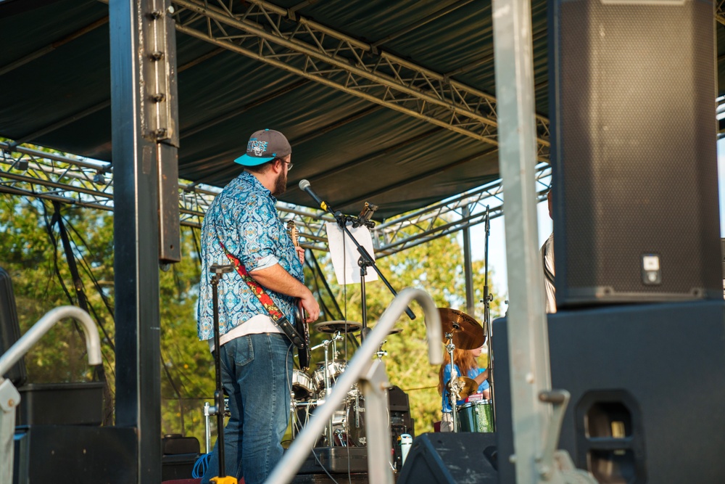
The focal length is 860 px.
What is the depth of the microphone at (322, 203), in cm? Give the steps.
Edges: (301, 179), (330, 212)
Actual size across the view ~ 24.1 cm
Size in pixels = sqrt((330 - 301)**2 + (212 - 179)**2) = 44 px
Depth = focal length * actual size / size in pixels = 860 * 24.1 / 44 = 471.0 cm
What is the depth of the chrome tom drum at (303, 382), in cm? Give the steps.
Edges: (298, 369), (298, 400)
Actual size across the view ~ 25.5 cm
Size in pixels = 400 - 369 = 31 px
Depth = focal length * actual size / size in pixels = 860 * 25.5 / 31 = 707.4 cm
